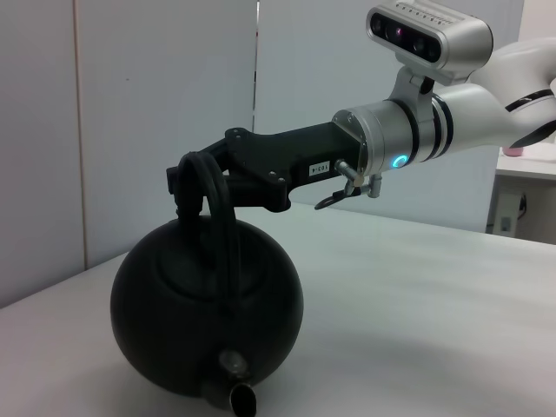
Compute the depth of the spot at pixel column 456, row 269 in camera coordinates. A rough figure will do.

66 cm

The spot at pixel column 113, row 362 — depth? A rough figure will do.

42 cm

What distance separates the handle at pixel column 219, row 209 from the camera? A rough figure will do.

30 cm

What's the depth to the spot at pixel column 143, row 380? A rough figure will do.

40 cm

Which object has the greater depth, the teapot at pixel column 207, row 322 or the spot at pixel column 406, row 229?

the spot at pixel column 406, row 229

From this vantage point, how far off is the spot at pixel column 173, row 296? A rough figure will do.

31 cm

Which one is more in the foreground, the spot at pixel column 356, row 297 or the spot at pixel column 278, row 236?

the spot at pixel column 356, row 297

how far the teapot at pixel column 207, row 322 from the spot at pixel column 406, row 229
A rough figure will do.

55 cm

